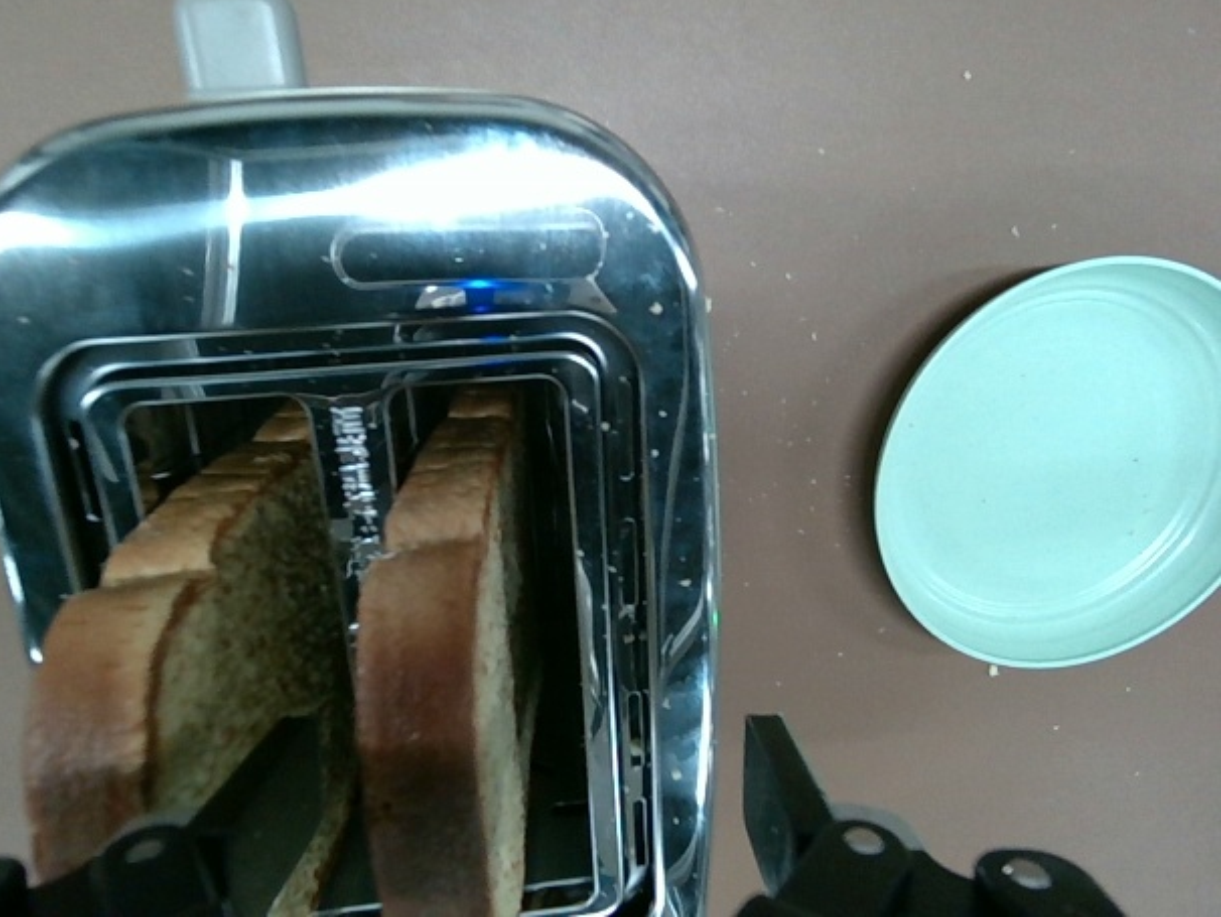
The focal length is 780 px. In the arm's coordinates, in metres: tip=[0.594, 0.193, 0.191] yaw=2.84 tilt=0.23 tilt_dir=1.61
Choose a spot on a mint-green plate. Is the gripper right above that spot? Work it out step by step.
Mint-green plate: pixel (1048, 474)
Where the gripper would land: (532, 683)
Error right in the picture ≈ 0.250 m
Error up in the picture ≈ -0.022 m (as if seen from straight overhead; perspective puts the point's pixel above the landing spot)
Picture right, in the arm's axes = (cos(yaw), sin(yaw)) = (cos(2.84), sin(2.84)) = (-0.955, 0.297)
Picture up, in the arm's axes = (-sin(yaw), cos(yaw)) = (-0.297, -0.955)
Move = error right × picture right + error up × picture up = 0.250 × (-0.955, 0.297) + (-0.022) × (-0.297, -0.955) = (-0.232, 0.095) m
New position = tip + move = (0.594, 0.193) + (-0.232, 0.095) = (0.362, 0.288) m
Length of the move = √((-0.232)² + 0.095²) = 0.251 m
Lined up (within 0.02 m)? 0.251 ≥ 0.02, so no
